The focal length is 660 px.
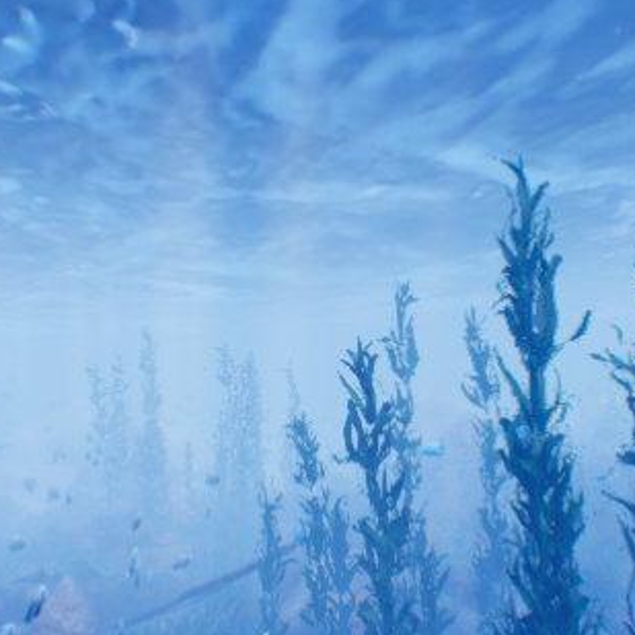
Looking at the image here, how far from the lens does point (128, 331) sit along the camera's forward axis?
232ft

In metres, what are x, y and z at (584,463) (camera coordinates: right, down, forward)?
(13.52, 7.40, 32.51)

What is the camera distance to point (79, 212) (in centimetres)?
2342

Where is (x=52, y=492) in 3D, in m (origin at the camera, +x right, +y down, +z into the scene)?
(-9.24, 6.15, 23.00)

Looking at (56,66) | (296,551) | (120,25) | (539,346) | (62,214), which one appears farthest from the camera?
(62,214)

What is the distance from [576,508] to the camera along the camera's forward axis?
7.23m

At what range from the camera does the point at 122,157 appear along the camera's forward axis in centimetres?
1809

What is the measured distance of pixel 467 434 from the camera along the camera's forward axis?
95.9 ft

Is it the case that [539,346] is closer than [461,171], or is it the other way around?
[539,346]

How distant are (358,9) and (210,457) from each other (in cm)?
4447

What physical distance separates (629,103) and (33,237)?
2184 centimetres

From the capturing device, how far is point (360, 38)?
40.5ft

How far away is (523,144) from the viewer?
18278 mm

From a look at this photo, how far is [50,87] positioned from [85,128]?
2186 mm

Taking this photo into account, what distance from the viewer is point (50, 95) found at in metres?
14.3

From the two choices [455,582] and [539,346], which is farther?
[455,582]

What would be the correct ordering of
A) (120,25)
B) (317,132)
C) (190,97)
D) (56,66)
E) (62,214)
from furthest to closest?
(62,214)
(317,132)
(190,97)
(56,66)
(120,25)

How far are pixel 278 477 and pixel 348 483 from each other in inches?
205

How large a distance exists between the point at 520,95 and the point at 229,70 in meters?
6.60

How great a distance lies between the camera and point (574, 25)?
39.9 feet

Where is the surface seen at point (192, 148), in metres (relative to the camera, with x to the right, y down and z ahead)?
(-3.28, -4.41, 17.67)

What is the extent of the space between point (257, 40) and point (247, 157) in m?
6.24
